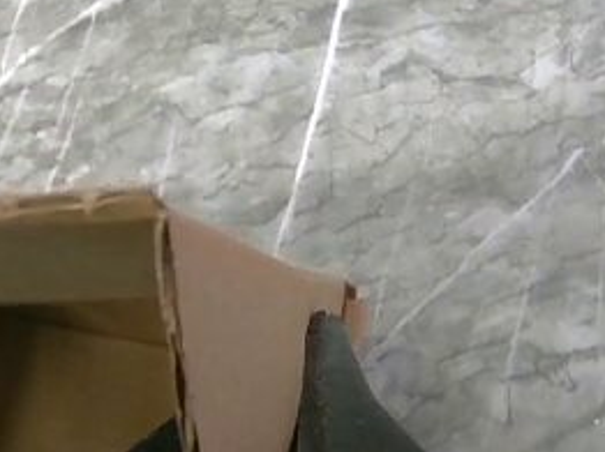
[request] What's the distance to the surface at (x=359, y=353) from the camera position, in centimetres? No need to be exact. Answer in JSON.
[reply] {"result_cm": 26}
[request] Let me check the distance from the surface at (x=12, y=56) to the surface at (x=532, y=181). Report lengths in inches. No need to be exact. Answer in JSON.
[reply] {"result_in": 7}
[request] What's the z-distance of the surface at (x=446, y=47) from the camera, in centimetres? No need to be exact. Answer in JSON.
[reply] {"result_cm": 29}
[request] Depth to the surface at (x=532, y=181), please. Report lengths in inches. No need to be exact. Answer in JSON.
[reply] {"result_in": 11}
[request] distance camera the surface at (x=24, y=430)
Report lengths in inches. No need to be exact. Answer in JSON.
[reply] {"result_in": 10}
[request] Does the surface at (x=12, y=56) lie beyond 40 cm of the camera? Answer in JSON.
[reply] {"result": false}
